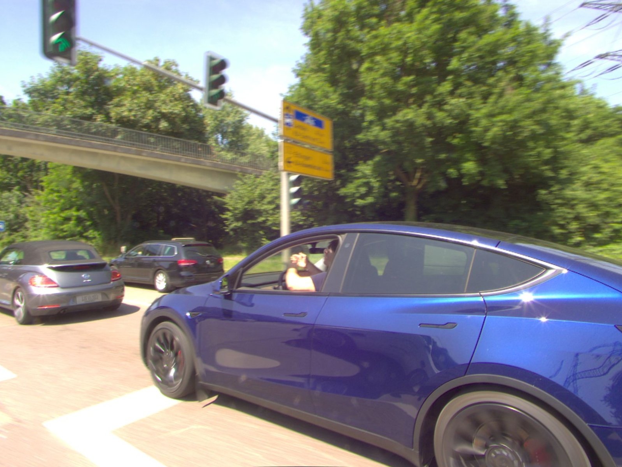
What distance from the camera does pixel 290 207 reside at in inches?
508

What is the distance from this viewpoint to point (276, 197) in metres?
22.2

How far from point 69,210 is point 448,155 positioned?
26735 mm

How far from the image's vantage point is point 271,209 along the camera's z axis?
2237 centimetres

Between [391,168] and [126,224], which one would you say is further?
[126,224]

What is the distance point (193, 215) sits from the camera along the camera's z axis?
3545cm

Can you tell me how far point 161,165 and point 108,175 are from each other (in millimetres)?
6180

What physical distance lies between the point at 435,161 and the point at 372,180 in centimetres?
296

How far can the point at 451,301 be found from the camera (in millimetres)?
3652

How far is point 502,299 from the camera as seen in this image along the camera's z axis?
11.2 feet

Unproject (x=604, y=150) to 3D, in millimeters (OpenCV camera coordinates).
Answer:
(13107, -3547, 17531)

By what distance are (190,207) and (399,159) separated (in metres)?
25.0

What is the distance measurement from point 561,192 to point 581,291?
18.1 metres

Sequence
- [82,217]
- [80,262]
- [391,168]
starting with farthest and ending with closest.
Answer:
[82,217], [391,168], [80,262]

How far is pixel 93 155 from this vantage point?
19762 millimetres

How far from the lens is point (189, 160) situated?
21876mm

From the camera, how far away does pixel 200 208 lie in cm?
3638

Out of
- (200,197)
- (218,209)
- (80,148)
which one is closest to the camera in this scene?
(80,148)

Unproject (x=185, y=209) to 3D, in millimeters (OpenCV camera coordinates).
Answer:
(-11768, -2108, 35364)

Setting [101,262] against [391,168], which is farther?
[391,168]

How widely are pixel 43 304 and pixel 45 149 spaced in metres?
15.8

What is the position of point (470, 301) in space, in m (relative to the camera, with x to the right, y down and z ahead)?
(1.46, 0.60, 3.55)
